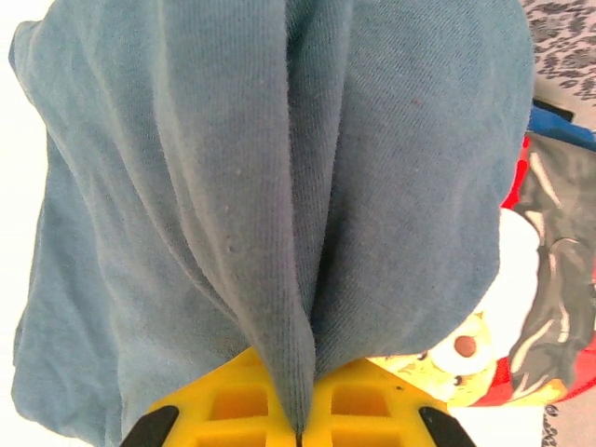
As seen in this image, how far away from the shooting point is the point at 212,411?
65mm

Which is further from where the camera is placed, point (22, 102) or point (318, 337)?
point (22, 102)

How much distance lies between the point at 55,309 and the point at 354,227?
17.5 cm

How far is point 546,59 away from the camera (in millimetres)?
330

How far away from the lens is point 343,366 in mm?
79

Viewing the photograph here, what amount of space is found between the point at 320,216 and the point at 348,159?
0.012m

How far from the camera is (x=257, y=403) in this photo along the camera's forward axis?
0.070 meters

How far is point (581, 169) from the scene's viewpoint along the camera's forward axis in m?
0.230

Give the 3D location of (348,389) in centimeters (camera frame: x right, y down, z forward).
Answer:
(1.0, 3.1, 7.1)

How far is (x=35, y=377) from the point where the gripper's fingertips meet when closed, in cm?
16.5

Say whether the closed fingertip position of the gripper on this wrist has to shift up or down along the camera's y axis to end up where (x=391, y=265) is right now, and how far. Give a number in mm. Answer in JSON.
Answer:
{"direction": "up", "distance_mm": 28}

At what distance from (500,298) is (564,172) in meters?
0.090

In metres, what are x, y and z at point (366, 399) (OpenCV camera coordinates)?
(0.013, 0.034, 0.071)

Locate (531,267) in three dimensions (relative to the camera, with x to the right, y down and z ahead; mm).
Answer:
(154, 26, 239)

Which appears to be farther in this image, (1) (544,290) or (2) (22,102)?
(1) (544,290)

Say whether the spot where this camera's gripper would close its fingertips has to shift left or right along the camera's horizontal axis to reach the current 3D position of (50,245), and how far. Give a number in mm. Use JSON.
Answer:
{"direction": "left", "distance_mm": 121}

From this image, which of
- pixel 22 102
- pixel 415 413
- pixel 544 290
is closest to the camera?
pixel 415 413

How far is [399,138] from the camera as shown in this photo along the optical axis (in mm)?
70

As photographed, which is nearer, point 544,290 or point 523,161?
point 523,161

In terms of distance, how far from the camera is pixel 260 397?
6.9cm

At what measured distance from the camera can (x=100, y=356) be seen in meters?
0.181

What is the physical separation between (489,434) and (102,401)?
34.8 centimetres

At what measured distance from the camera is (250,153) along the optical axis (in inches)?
2.24

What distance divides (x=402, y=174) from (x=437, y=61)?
23 millimetres

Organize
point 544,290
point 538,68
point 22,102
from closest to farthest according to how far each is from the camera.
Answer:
point 22,102, point 544,290, point 538,68

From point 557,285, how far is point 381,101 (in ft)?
0.810

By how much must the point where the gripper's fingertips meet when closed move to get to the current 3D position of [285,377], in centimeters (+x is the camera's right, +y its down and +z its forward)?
(-0.3, -1.0, -3.1)
